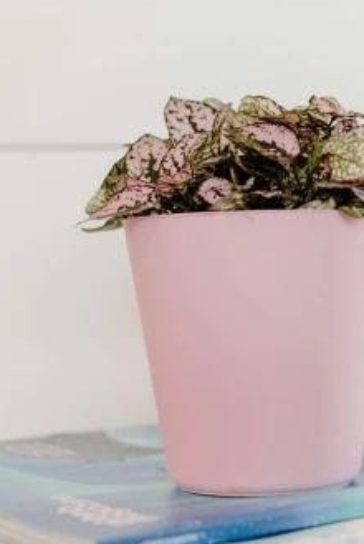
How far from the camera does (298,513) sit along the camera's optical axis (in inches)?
19.5

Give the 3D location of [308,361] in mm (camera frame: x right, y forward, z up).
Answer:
(64, 549, -45)

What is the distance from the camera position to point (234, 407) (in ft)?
1.81

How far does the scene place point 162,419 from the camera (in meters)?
0.59

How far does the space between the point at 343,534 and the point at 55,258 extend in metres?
0.44

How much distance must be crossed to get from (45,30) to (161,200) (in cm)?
34

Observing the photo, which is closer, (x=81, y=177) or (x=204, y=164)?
(x=204, y=164)

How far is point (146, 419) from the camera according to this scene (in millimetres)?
871

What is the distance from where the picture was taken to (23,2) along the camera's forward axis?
0.85 meters

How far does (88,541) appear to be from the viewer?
0.44m

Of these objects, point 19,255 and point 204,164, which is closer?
point 204,164

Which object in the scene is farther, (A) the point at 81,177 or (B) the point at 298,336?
(A) the point at 81,177

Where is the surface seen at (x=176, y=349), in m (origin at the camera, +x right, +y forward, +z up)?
(0.00, 0.56, -0.04)

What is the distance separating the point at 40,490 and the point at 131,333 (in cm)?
32

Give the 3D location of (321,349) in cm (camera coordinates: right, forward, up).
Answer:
(7, 55, -4)

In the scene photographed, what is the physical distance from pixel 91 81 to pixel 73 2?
65 mm

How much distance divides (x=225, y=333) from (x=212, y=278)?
3 cm

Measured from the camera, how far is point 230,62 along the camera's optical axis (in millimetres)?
849

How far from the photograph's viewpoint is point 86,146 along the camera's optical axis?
86 cm

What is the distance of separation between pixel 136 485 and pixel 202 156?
0.58 ft

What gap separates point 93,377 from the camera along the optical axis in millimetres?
870
